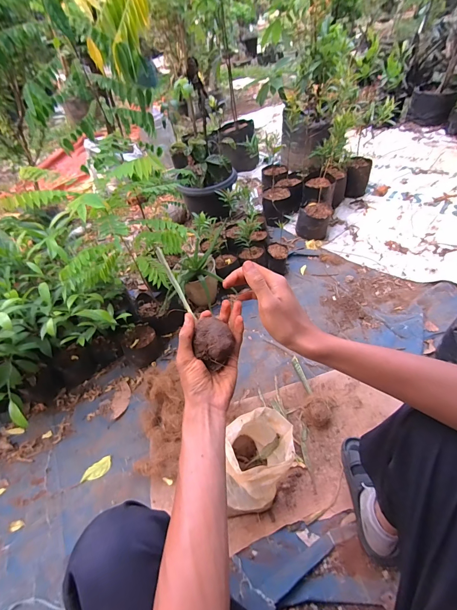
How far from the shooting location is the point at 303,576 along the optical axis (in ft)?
2.135

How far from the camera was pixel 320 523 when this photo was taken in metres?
0.732

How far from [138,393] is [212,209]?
0.974 meters

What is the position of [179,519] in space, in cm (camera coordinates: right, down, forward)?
(-5.3, 23.2, 32.5)

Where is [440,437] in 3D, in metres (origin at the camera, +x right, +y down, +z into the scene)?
(0.235, 0.147, 0.332)

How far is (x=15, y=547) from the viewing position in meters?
0.783

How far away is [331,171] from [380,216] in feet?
1.204

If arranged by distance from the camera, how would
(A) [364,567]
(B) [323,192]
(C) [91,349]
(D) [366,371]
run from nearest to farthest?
(D) [366,371] → (A) [364,567] → (C) [91,349] → (B) [323,192]

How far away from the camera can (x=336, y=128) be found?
1.248 metres

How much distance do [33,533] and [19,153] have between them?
1832 millimetres

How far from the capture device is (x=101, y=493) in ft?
2.799

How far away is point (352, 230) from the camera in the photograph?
5.261 ft

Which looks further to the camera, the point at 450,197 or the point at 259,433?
the point at 450,197

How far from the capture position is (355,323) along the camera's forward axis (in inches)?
46.20

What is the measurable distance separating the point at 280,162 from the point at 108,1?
1448 mm

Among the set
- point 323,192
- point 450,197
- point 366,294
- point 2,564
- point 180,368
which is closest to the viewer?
point 180,368

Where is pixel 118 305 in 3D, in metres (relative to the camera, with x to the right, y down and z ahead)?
(-0.453, 0.003, 1.240)

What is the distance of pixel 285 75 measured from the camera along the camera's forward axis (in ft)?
5.572

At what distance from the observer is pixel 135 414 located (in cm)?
102.3

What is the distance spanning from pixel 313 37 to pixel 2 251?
173.4 cm

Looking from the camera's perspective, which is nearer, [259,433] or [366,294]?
[259,433]

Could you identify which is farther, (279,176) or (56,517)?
(279,176)

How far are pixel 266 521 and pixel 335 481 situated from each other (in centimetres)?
20.6
